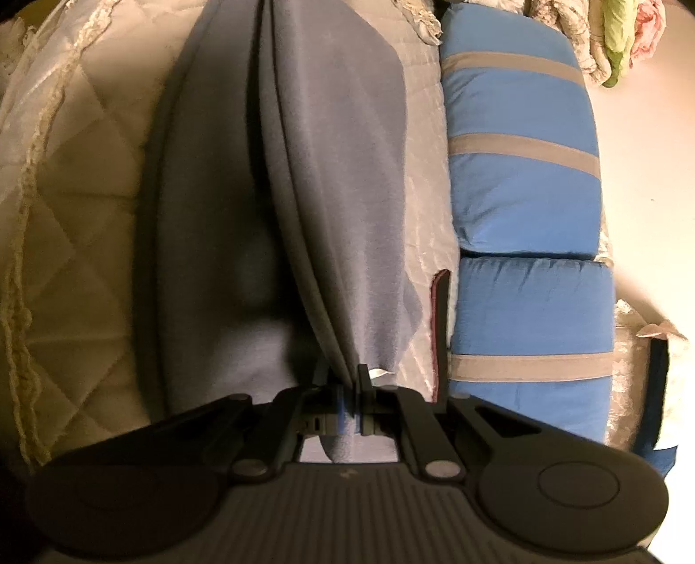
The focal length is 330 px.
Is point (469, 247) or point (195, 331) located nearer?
point (195, 331)

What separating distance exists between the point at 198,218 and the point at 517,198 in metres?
0.539

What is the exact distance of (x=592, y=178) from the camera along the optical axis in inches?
19.02

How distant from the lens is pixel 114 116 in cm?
10.2

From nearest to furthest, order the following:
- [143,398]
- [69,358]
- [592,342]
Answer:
[69,358] < [143,398] < [592,342]

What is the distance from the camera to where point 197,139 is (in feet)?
0.374

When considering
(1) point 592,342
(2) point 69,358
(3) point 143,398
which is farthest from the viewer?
(1) point 592,342

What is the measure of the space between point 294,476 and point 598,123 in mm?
1196

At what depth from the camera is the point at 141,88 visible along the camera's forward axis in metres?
0.110

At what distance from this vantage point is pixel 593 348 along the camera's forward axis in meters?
0.448

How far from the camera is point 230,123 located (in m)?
0.121

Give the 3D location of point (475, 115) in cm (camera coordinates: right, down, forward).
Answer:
(24.2, -31.7, 53.2)

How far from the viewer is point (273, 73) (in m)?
0.123

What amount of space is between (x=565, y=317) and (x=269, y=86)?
0.547m

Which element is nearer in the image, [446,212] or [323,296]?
[323,296]

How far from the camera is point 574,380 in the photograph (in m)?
0.443

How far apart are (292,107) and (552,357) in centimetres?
53.3

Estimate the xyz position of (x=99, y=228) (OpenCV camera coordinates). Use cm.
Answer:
(-9.9, -2.2, 10.3)

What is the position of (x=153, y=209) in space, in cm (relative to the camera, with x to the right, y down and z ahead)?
(-8.0, -3.1, 11.7)

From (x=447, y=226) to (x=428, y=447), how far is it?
0.473 m

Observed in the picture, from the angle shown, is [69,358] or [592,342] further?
[592,342]

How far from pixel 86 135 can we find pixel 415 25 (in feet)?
2.063

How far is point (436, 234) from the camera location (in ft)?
1.475
